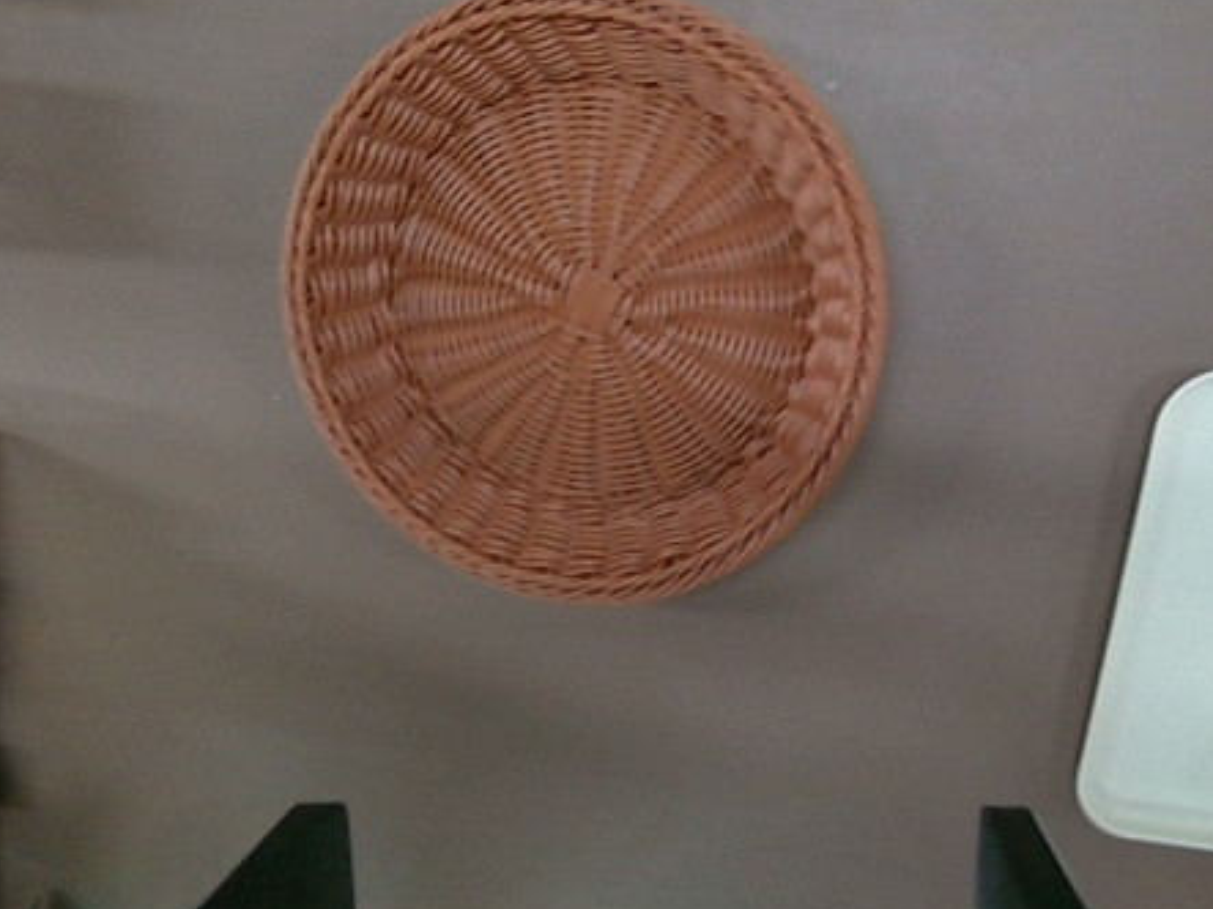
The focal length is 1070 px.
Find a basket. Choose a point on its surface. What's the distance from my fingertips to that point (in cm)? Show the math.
Where the fingertips would meet: at (673, 820), depth ≈ 16.3 cm
Basket: at (584, 266), depth ≈ 53.2 cm
Forward = object depth − fingertip depth = 53.2 − 16.3 = 36.9 cm
Right of the fingertips ≈ -7.2 cm
Down from the fingertips ≈ -15.9 cm
Straight-line distance = √(forward² + right² + down²) = √(36.9² + (-7.2)² + (-15.9)²) = 40.8 cm
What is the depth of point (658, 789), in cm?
62.2
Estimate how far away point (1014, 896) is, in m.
0.12
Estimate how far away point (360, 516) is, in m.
0.60
